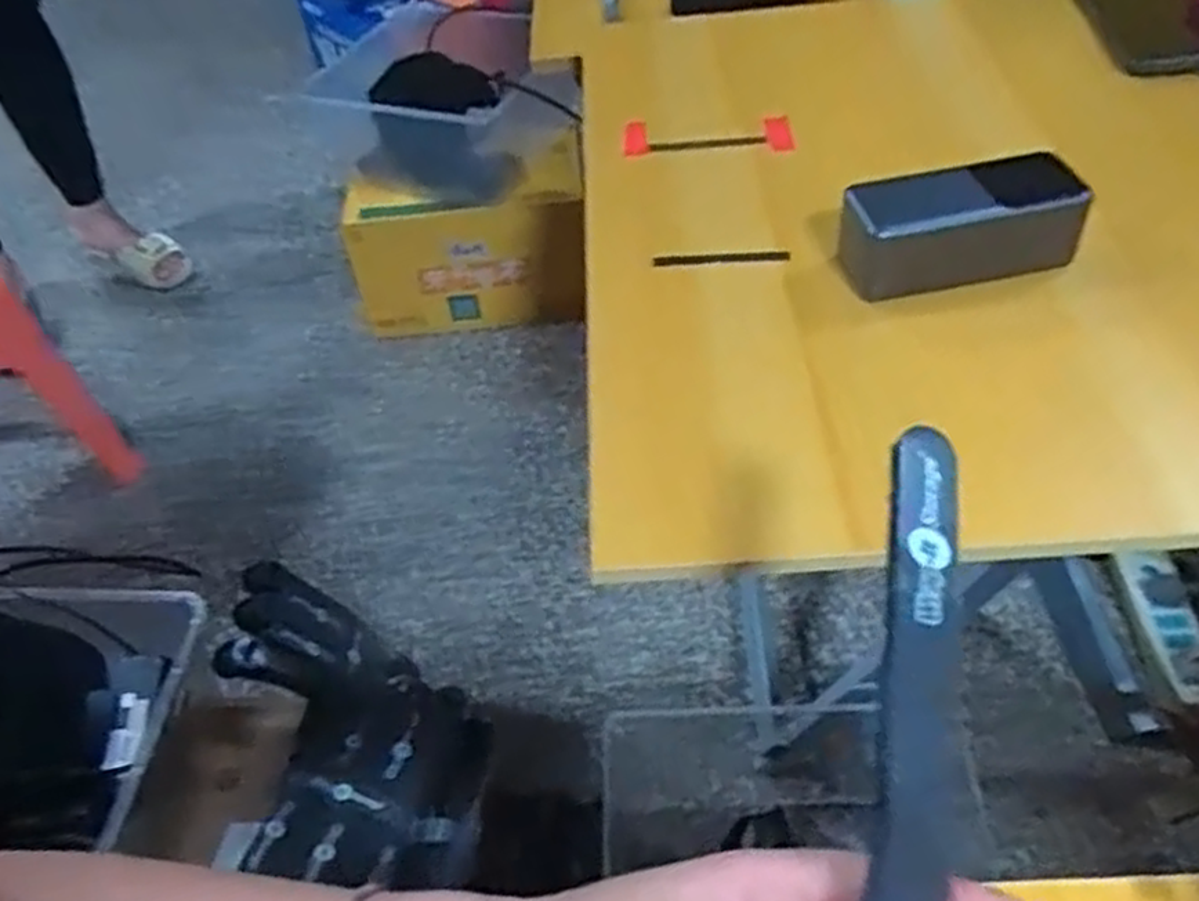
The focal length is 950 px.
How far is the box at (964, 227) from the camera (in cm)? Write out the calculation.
Endpoints: (837, 248), (1091, 203)
Real span ~ 15.2 cm
Span in the image = sqrt((1091 - 837)**2 + (248 - 203)**2) = 258 px
Distance = focal length * real span / span in the image = 950 * 15.2 / 258 = 56.0 cm
